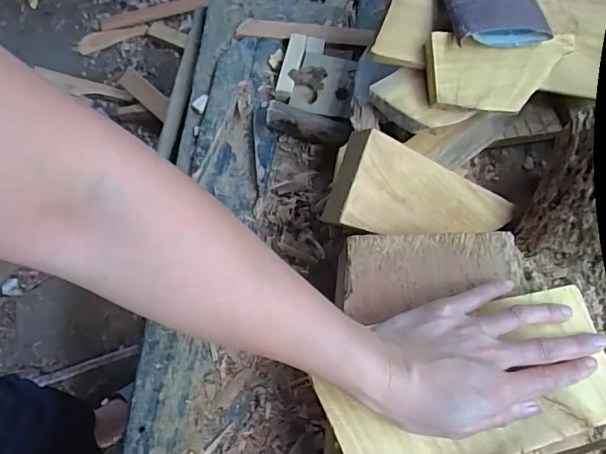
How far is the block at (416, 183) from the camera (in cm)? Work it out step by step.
Endpoints: (340, 163), (510, 220)
Real span ≈ 18.9 cm
Span in the image = √((510 − 340)² + (220 − 163)²) = 179 px
Focal length ≈ 490 px
Distance from the camera = focal length × real span ÷ span in the image = 490 × 18.9 ÷ 179 = 51.7 cm
